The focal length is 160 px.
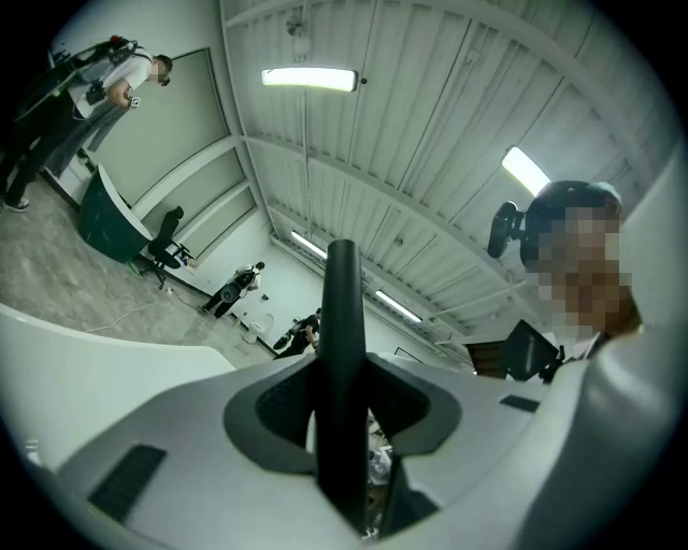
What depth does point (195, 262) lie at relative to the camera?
2.891 m

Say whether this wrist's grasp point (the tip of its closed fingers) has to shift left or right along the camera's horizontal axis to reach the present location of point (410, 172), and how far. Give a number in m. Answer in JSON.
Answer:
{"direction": "right", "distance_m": 0.711}

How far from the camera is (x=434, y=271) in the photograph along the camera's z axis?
7.896 feet

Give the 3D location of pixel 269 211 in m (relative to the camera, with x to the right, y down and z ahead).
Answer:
(-1.879, -1.637, 3.811)

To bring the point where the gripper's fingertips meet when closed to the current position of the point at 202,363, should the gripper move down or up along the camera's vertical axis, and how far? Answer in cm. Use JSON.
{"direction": "down", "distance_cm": 49.2}

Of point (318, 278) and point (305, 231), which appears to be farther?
point (318, 278)

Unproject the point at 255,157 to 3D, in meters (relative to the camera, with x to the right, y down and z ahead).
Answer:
(-1.659, -2.240, 2.475)

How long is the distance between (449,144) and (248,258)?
4.981 meters

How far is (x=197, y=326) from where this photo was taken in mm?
2177

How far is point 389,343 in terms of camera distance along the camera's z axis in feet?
13.483

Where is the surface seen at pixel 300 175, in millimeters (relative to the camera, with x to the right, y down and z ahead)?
(-713, -1688, 2465)

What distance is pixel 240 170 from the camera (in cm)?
265.6

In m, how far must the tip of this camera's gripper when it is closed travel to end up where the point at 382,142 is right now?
1.951

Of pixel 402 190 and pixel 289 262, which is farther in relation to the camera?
pixel 289 262

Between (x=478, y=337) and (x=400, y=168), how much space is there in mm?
3258

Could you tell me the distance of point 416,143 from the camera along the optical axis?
3.947 feet

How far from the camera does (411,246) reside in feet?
7.678

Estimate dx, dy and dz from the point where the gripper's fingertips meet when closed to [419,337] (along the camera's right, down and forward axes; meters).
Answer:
(2.020, 1.613, 3.750)

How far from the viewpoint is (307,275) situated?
4.602 metres

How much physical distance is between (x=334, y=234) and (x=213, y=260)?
291.8 centimetres

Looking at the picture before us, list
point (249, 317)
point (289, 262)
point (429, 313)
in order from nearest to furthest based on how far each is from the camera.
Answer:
point (429, 313)
point (249, 317)
point (289, 262)

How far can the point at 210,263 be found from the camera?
3.187m

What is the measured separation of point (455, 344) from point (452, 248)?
269.8cm

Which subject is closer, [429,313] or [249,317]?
[429,313]

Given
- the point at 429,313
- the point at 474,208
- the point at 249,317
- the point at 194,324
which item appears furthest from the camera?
the point at 249,317

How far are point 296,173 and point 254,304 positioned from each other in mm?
3478

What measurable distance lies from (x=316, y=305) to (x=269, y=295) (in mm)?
1362
